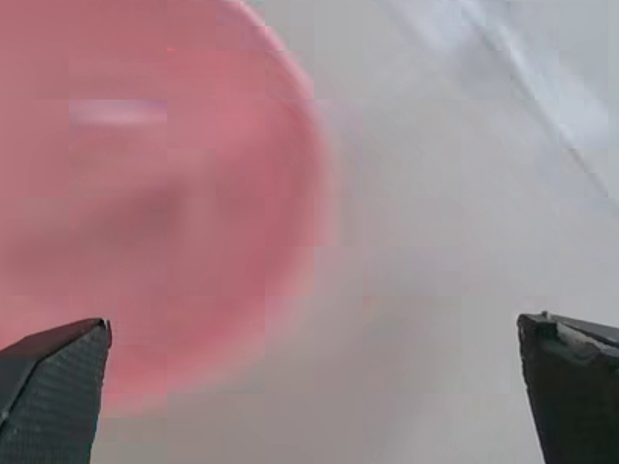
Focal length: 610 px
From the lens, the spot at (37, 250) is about 19.8 cm away.
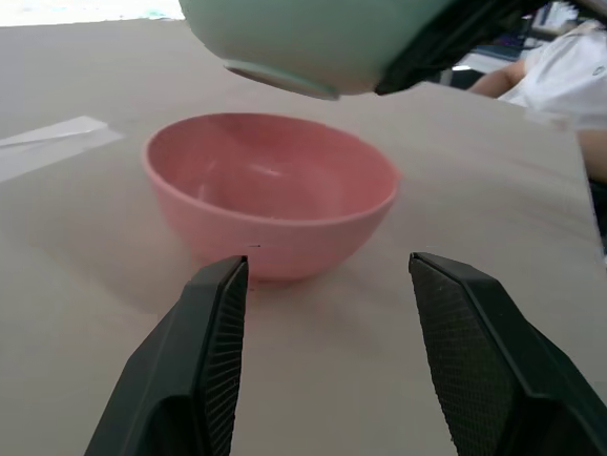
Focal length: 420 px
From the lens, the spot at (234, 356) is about 7.7 cm away.
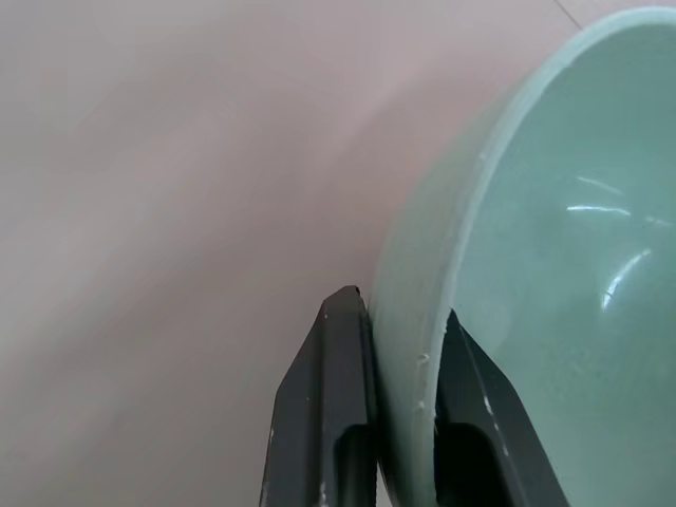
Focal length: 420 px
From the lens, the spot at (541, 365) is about 13.3 cm away.
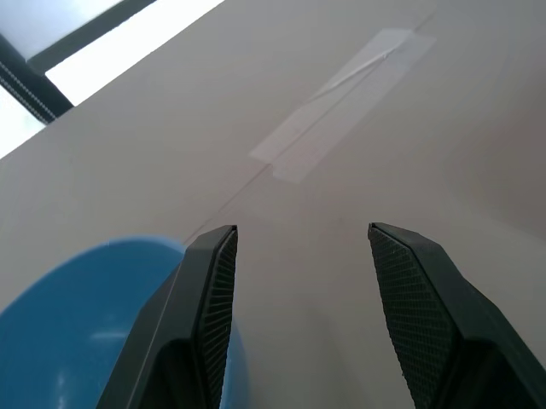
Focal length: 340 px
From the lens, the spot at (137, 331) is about 6.2 cm away.
